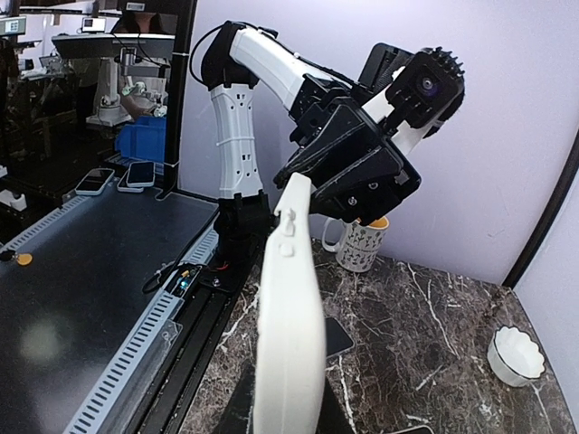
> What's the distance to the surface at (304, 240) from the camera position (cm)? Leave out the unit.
8.5
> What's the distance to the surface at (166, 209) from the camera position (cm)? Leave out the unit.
71.2
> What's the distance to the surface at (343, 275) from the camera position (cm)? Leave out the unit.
63.4
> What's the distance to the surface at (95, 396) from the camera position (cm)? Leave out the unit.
30.1
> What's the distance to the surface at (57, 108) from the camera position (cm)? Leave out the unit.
277.9
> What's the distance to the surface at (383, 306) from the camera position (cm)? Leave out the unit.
56.9
